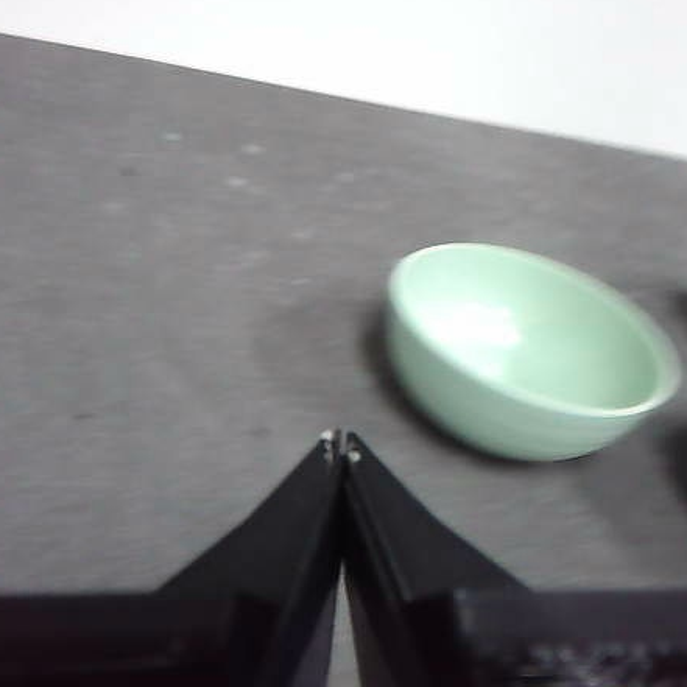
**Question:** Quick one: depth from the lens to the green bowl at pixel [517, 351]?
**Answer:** 0.399 metres

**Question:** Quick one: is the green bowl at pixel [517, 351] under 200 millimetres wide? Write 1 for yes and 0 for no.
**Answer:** 1

